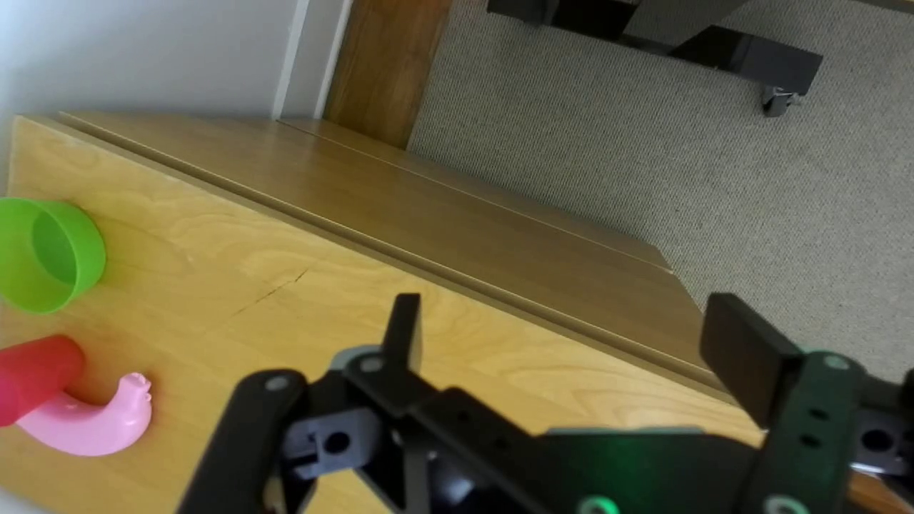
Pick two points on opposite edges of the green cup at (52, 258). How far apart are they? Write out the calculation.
Real size ≈ 11.5 cm
Edges: (52, 201), (52, 311)
Size in pixels = 311 − 201 = 110 px
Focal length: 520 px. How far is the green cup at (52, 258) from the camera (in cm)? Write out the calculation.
Distance = focal length × real size / size in pixels = 520 × 11.5 / 110 = 54.4 cm
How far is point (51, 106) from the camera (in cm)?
58.5
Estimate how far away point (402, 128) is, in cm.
123.6
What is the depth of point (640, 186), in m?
1.157
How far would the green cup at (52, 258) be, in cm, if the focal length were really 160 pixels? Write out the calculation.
Distance = focal length × real size / size in pixels = 160 × 11.5 / 110 = 16.7 cm
